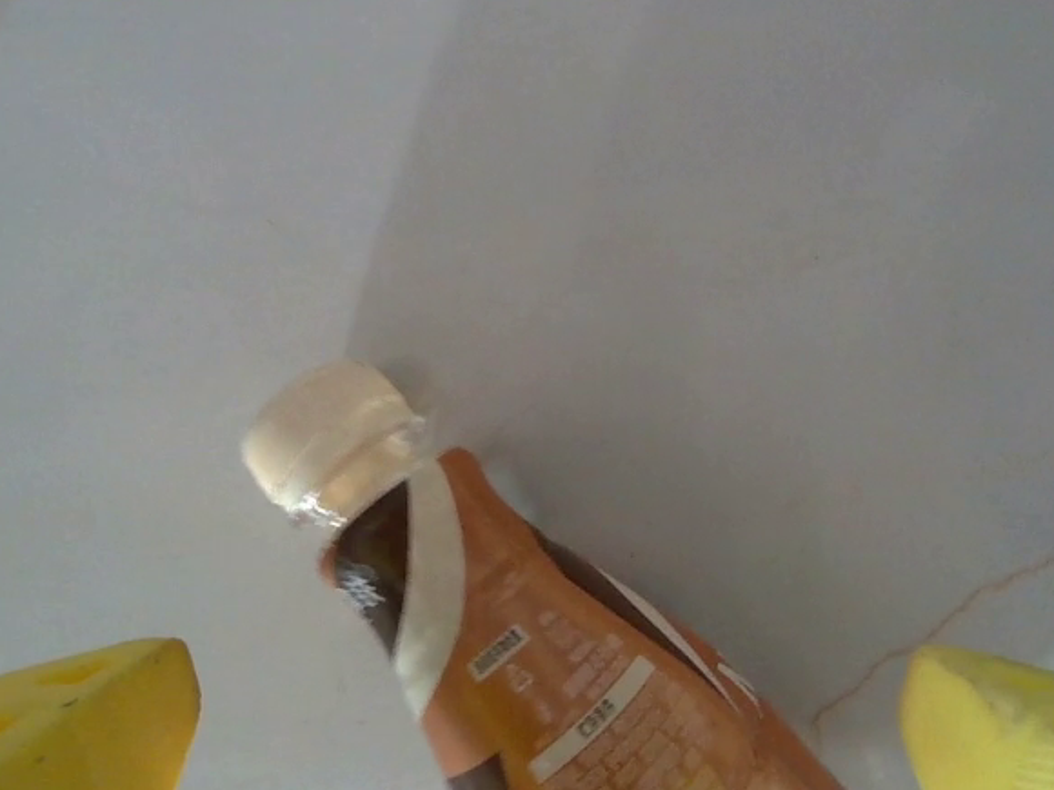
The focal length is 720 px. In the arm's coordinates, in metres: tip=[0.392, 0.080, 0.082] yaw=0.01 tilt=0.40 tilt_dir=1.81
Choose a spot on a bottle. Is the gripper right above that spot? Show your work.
Bottle: pixel (593, 732)
Spot straight below the gripper: (565, 608)
Offset right in the image ≈ 0.006 m
Offset up in the image ≈ -0.017 m
Image right, in the arm's axes = (cos(yaw), sin(yaw)) = (cos(0.01), sin(0.01)) = (1.000, 0.010)
Image up, in the arm's axes = (-sin(yaw), cos(yaw)) = (-0.010, 1.000)
Move = offset right · image right + offset up · image up = 0.006 · (1.000, 0.010) + (-0.017) · (-0.010, 1.000) = (0.006, -0.017) m
Target = tip + move = (0.392, 0.080) + (0.006, -0.017) = (0.398, 0.063) m
Length of the move = √(0.006² + (-0.017)²) = 0.018 m
Lined up (within 0.02 m)? 0.018 < 0.02, so yes
